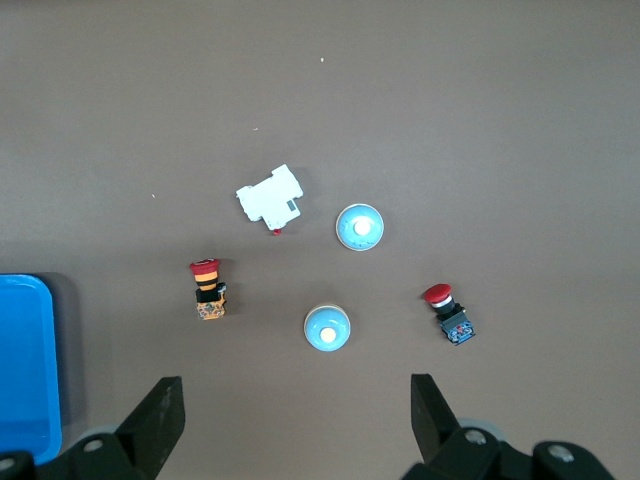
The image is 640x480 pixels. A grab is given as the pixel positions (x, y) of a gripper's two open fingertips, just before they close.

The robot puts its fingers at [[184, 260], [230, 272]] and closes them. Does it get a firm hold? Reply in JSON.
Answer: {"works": true}

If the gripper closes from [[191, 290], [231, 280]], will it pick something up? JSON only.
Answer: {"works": true}

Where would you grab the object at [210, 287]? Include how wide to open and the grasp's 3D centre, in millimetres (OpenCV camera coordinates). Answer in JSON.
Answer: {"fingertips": [[192, 290], [232, 283]], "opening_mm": 57, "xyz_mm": [-151, 62, 530]}

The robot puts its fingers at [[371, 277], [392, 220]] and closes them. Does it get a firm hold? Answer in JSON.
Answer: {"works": false, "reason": "slips"}

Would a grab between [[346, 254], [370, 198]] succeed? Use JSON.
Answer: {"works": true}

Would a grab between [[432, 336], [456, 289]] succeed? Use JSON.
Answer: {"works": true}

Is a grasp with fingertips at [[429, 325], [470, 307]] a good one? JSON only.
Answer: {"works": true}

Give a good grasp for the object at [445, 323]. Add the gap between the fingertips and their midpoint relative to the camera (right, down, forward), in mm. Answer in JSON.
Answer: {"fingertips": [[429, 322], [466, 302]], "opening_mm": 58, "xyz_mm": [174, 98, 536]}

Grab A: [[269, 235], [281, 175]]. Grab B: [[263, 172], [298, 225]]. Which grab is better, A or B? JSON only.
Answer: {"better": "B", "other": "finger_hits_object"}

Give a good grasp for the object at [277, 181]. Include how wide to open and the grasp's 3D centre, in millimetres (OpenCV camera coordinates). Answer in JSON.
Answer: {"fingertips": [[259, 226], [299, 174]], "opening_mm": 89, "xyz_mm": [-58, -55, 521]}

